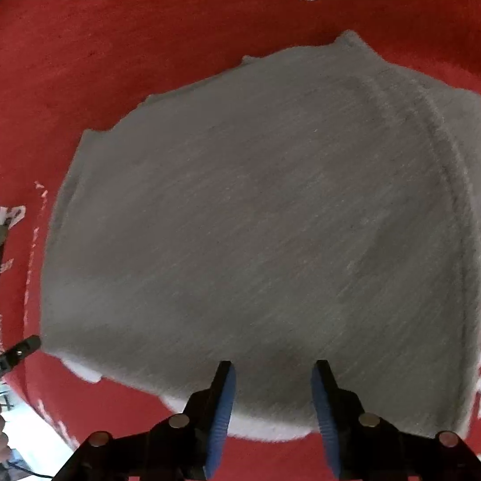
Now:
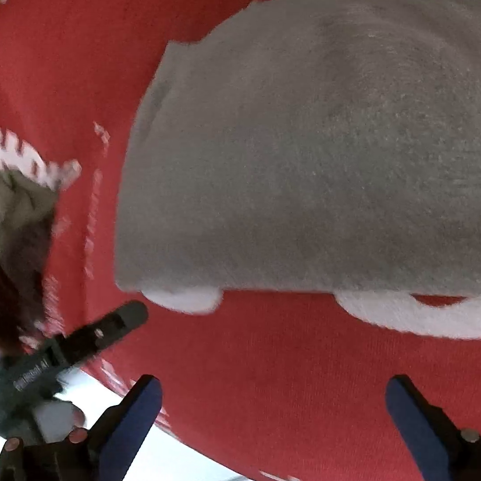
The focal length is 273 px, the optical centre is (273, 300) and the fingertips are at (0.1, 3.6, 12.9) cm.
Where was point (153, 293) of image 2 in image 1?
[66, 361]
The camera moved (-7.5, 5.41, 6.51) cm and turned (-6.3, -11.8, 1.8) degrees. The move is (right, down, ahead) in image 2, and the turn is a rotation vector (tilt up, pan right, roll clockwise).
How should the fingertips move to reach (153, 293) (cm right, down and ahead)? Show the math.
Same point in image 1: (66, 361)
Lens distortion: too large to triangulate
Estimated depth: about 22.7 cm
Right of the camera: about -10.7 cm
Down from the camera: about -0.6 cm
From the fingertips = (right, down, depth) - fingertips = (-10.7, -0.6, 22.7) - (0.1, 3.6, 12.9) = (-10.8, -4.2, 9.8) cm
Between the fingers? no
